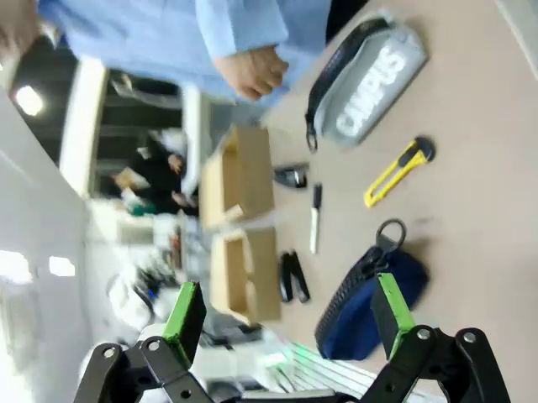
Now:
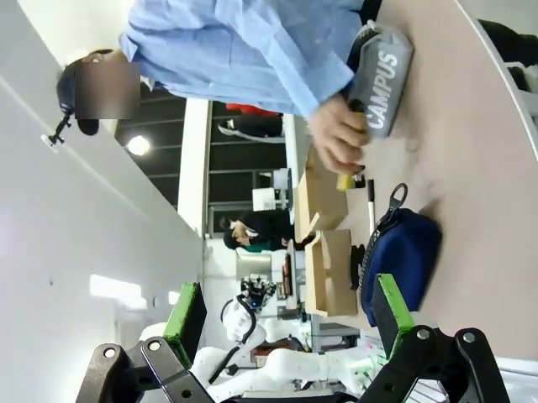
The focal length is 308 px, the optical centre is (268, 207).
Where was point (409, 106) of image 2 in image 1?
[401, 119]
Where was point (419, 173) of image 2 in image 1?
[402, 201]
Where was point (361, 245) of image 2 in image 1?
[294, 253]
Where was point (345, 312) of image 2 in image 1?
[266, 317]
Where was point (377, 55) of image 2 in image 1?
[379, 53]
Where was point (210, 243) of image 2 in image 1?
[91, 205]
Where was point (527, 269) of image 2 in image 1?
[536, 340]
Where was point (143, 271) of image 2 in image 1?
[27, 241]
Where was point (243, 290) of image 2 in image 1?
[139, 279]
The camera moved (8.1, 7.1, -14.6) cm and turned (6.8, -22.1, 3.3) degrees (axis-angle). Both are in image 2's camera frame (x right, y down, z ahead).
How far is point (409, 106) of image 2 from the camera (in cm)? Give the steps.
In image 1: (401, 119)
Lens distortion: too large to triangulate
Depth by eye: about 44.4 cm
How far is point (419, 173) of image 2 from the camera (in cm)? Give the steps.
In image 1: (402, 201)
Lens distortion: too large to triangulate
Depth by eye: about 43.9 cm
